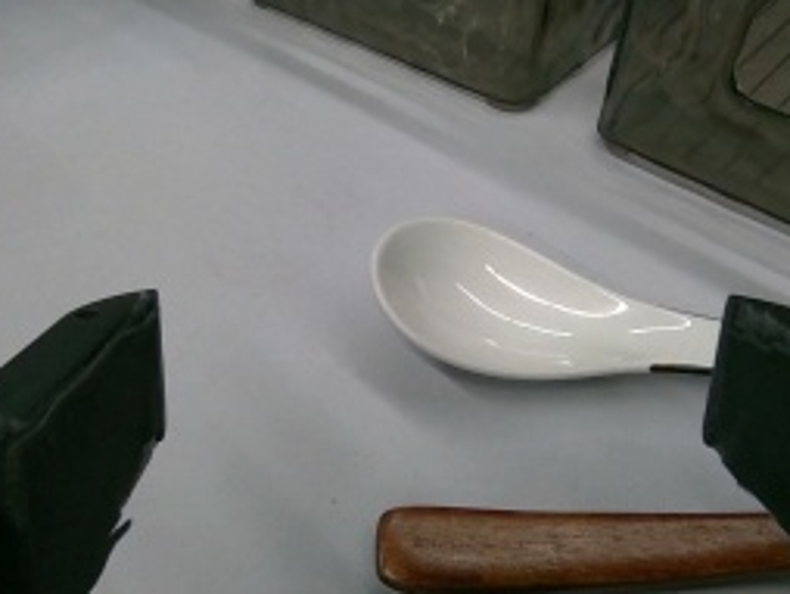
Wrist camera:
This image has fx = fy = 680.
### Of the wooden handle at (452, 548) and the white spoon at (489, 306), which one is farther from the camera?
Probably the white spoon.

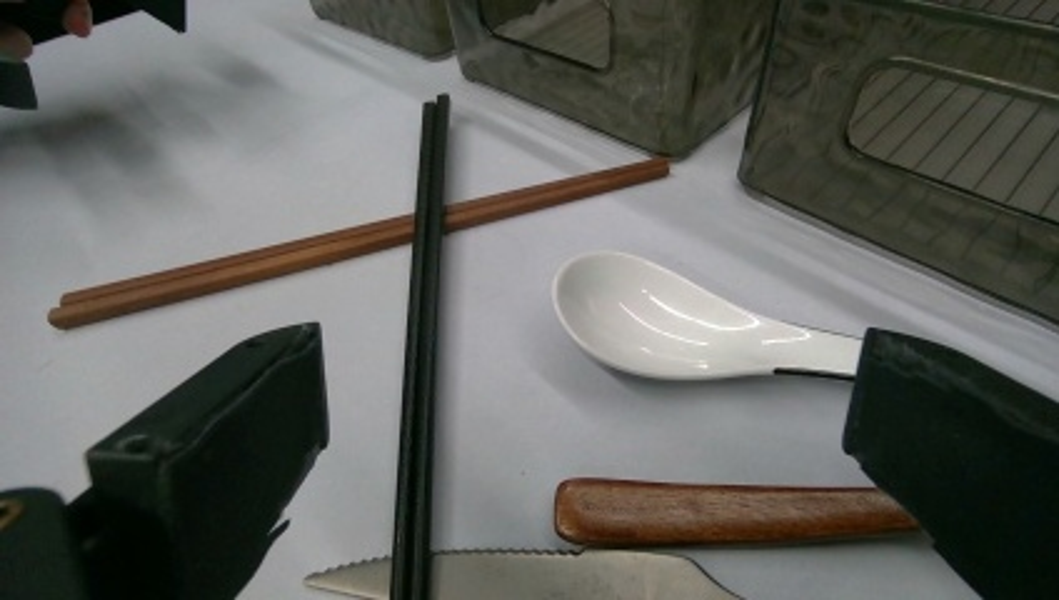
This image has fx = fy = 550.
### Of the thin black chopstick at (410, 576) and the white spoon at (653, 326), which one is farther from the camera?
Probably the white spoon.

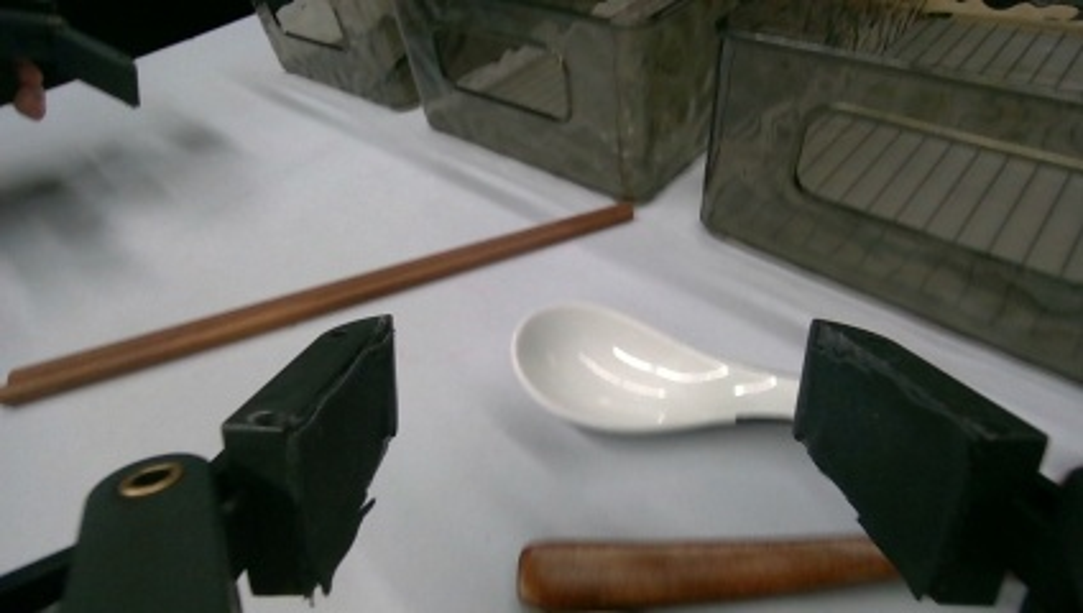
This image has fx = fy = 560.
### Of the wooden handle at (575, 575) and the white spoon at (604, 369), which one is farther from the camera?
Probably the white spoon.

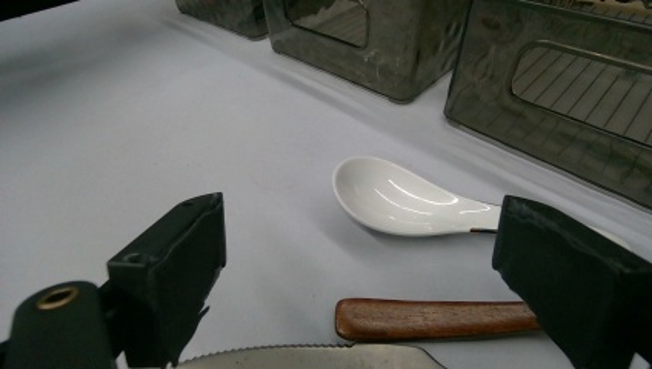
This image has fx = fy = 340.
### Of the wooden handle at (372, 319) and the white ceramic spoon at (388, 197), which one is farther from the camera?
Probably the white ceramic spoon.

